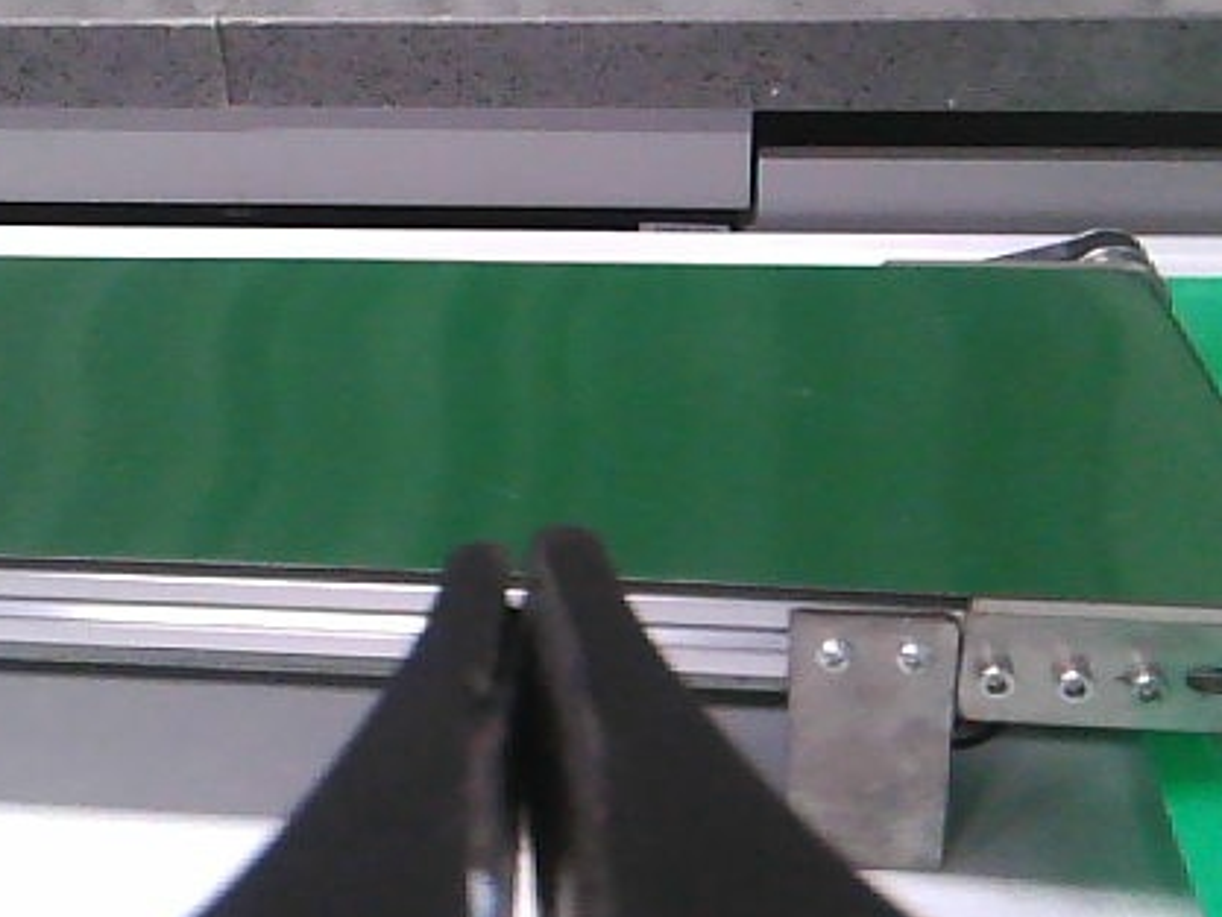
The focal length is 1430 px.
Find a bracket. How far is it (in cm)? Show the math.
Pixel: (868, 669)
Endpoints: (789, 739), (950, 739)
Size in pixels = 950 − 789 = 161 px
Real size ≈ 3.2 cm
Depth = focal length × real size ÷ size in pixels = 1430 × 3.2 ÷ 161 = 28.4 cm
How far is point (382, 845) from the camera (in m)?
0.07
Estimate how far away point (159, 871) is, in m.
0.33
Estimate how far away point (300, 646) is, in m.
0.32
